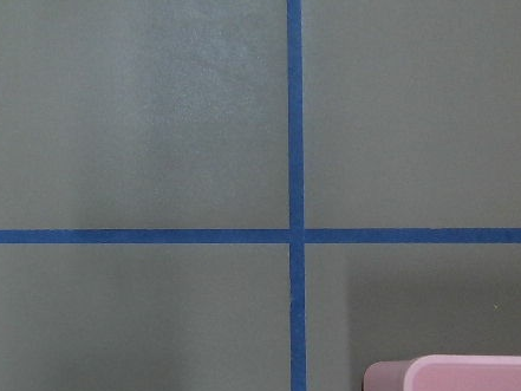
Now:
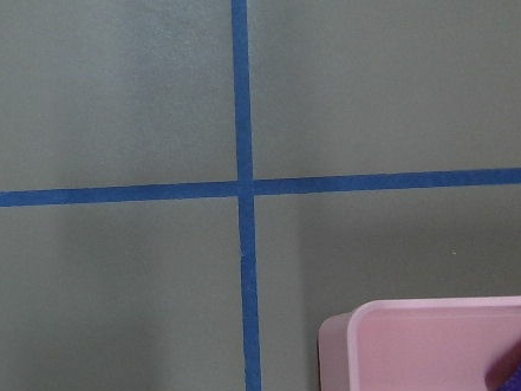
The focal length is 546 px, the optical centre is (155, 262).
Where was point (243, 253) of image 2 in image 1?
[293, 297]
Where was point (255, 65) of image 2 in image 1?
[309, 121]
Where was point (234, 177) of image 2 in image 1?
[286, 225]
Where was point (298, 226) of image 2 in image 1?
[346, 273]
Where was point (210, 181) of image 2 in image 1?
[263, 227]
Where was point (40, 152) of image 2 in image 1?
[104, 194]
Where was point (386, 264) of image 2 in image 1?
[430, 313]
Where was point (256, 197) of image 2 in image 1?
[307, 245]
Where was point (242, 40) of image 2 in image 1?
[297, 97]
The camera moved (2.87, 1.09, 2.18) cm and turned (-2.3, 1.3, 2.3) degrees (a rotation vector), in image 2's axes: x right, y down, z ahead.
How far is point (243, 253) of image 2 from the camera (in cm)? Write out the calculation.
Same point in image 1: (293, 297)
Lens distortion: small
With the camera's turn undone = (293, 297) rotated by (2.3, -1.3, -2.3) degrees = (281, 270)
Parallax in x = 281 - 243 = 38 px
Pixels from centre = 281 - 155 = 126 px
Depth = (focal length * move right - pixels from centre * move ahead) / parallax = (546 * 2.87 - 126 * 2.18) / 38 = (1567.02 - 274.68) / 38 = 1292.34 / 38 = 34.0 cm
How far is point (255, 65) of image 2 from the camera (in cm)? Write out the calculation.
Same point in image 1: (309, 121)
Lens distortion: small
With the camera's turn undone = (309, 121) rotated by (2.3, -1.3, -2.3) degrees = (291, 92)
Parallax in x = 291 - 255 = 36 px
Pixels from centre = 291 - 155 = 136 px
Depth = (focal length * move right - pixels from centre * move ahead) / parallax = (546 * 2.87 - 136 * 2.18) / 36 = (1567.02 - 296.48) / 36 = 1270.54 / 36 = 35.3 cm
